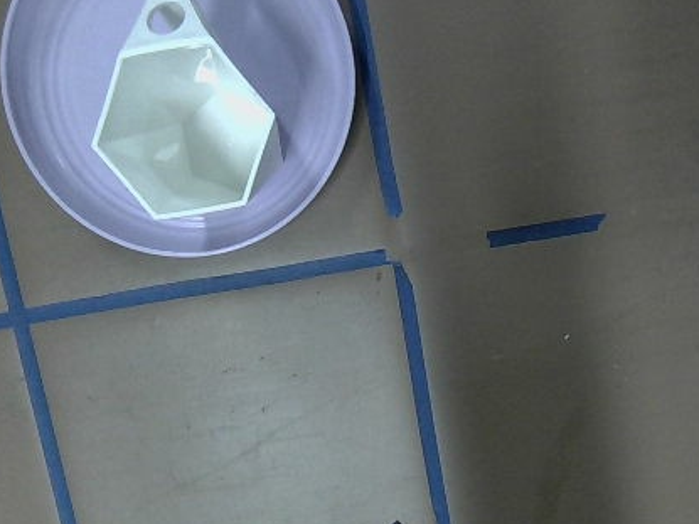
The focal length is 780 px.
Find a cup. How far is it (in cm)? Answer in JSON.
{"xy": [189, 123], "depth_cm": 43.4}
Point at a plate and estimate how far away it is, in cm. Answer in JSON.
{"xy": [305, 31], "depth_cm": 45.7}
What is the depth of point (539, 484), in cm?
51.1
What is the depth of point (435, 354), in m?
0.495
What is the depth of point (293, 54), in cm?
46.1
